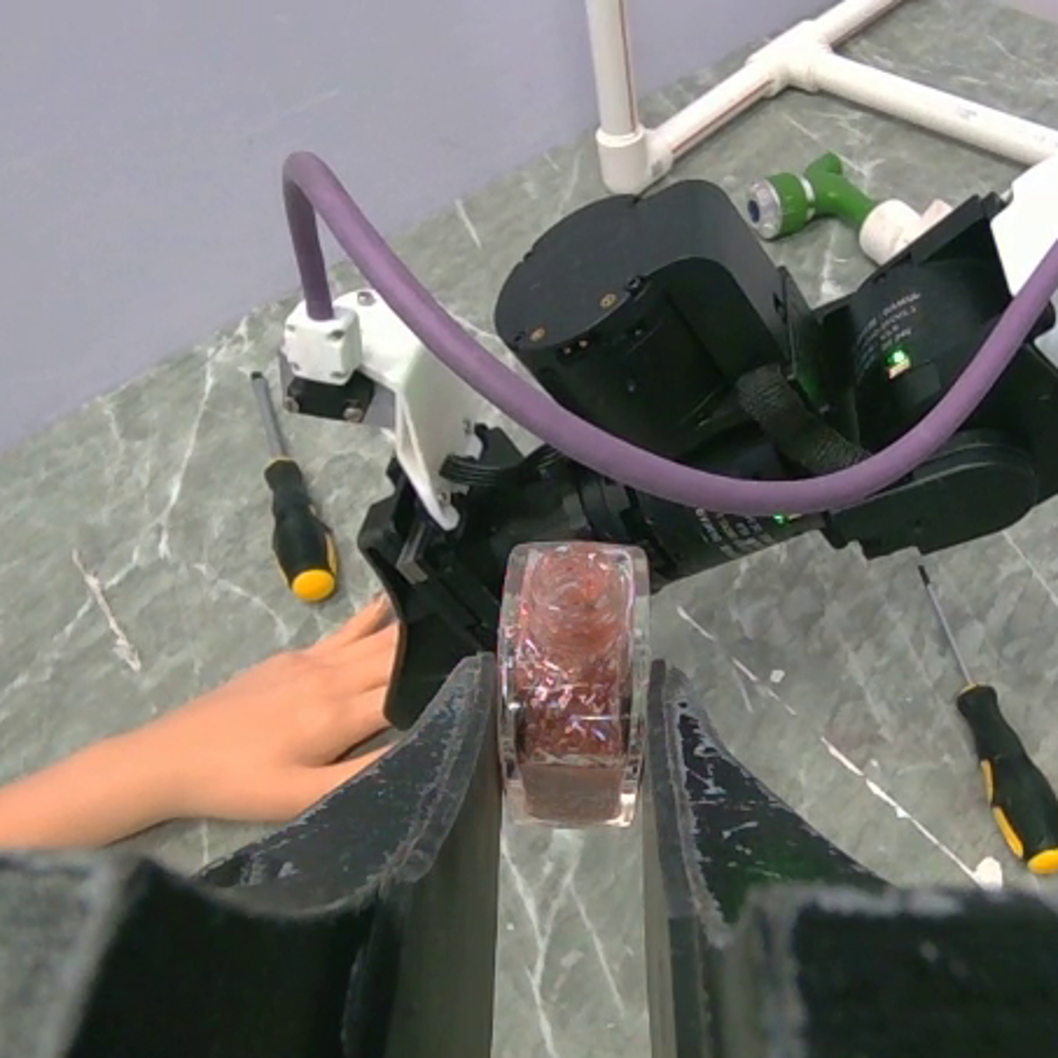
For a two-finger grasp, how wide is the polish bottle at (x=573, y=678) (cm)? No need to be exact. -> 2 cm.
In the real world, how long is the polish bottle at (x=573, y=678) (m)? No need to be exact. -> 0.04 m.
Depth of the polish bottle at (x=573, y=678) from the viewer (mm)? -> 135 mm.
